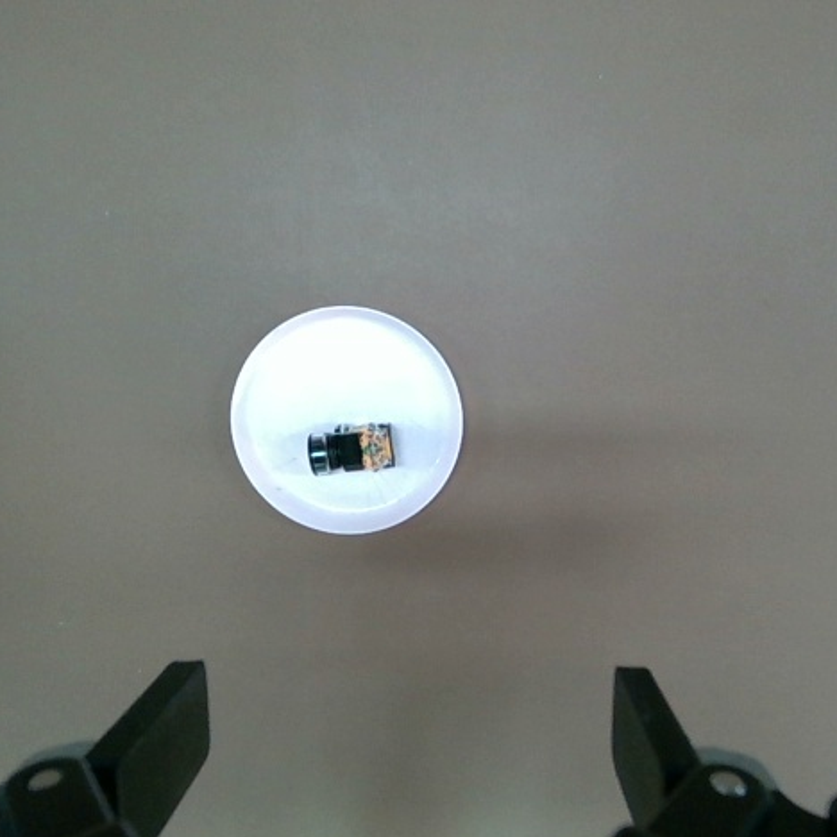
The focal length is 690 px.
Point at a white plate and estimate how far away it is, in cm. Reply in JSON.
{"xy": [337, 365], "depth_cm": 56.3}
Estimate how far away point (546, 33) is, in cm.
52.8
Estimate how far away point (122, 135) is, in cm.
53.2
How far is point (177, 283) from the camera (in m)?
0.552
